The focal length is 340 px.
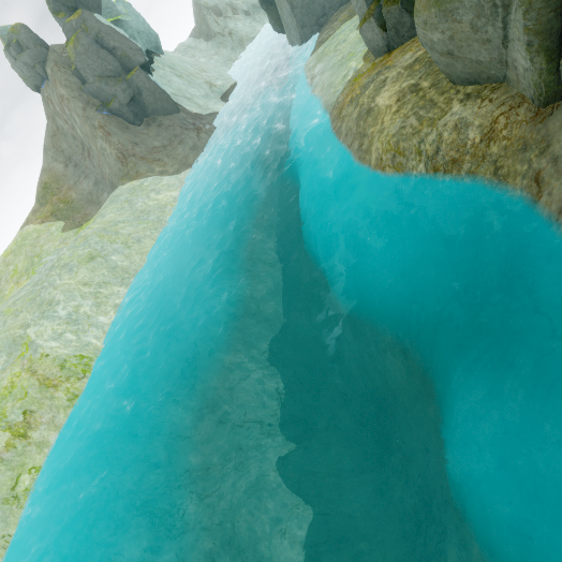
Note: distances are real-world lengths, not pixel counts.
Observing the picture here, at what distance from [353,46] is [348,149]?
31.6ft

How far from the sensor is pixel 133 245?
2462 centimetres

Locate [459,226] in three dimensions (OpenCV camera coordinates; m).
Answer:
(4.74, -1.45, 9.20)

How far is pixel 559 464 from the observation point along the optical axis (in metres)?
6.14

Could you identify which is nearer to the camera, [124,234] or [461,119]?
[461,119]

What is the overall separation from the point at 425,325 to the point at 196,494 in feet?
38.8

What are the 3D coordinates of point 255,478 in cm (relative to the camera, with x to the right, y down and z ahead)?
(-105, 810, 1423)

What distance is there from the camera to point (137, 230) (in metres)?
25.5

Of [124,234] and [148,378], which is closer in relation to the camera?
[148,378]

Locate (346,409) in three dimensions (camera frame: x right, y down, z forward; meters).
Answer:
(3.22, 6.28, 17.07)

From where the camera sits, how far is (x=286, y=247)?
82.5ft

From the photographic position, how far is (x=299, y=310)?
20267mm

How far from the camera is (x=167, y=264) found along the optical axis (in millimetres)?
23595

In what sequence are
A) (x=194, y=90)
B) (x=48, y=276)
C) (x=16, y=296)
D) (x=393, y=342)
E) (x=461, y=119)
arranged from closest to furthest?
(x=461, y=119), (x=393, y=342), (x=48, y=276), (x=16, y=296), (x=194, y=90)

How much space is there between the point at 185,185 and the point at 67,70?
60.6 feet

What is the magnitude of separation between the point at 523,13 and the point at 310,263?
13.7 metres

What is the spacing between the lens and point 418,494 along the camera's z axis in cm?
1357

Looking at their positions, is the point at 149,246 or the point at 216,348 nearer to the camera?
the point at 216,348

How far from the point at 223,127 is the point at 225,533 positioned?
33307 mm

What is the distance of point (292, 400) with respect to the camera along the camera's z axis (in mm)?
18411

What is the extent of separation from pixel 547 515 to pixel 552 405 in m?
1.88

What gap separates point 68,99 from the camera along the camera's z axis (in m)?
32.8

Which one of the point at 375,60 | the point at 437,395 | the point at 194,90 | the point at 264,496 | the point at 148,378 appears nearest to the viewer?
the point at 437,395
